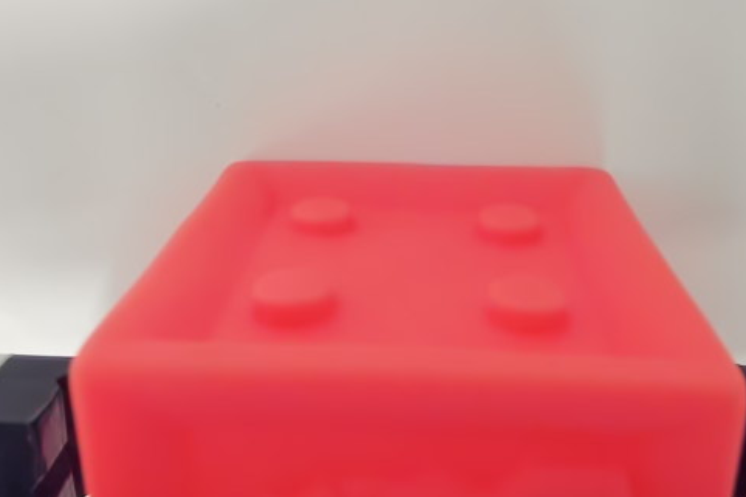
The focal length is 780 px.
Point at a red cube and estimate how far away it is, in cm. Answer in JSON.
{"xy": [373, 353], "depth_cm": 6.7}
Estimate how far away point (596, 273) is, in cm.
8.4
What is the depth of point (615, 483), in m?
0.069
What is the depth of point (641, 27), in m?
0.104
